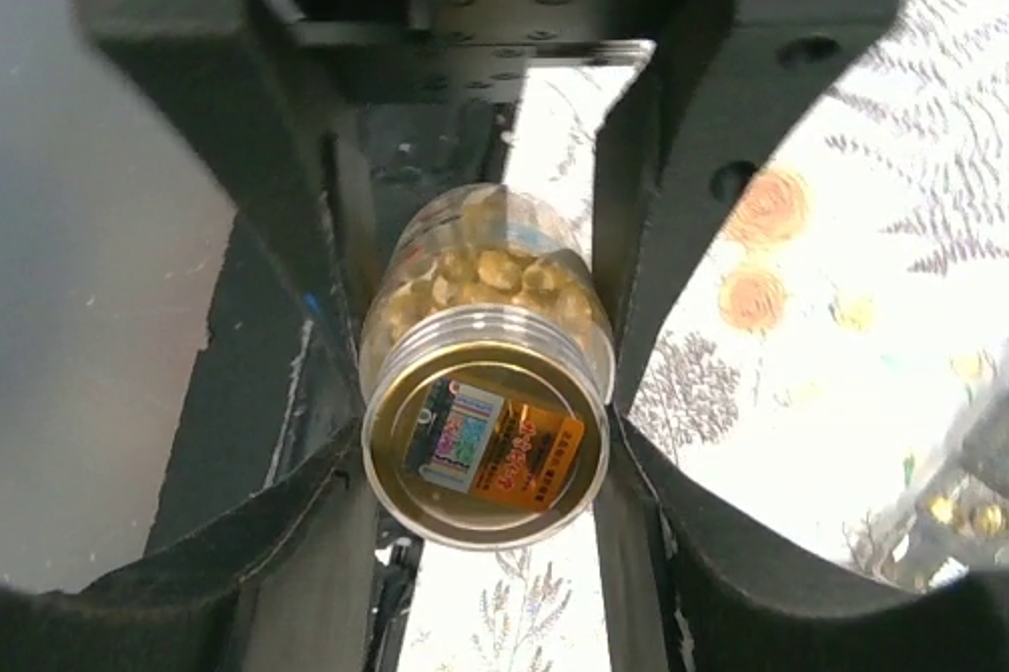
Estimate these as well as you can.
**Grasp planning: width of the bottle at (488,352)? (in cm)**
I'd put it at 4.8 cm.

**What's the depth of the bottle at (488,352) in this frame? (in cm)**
12.3 cm from the camera.

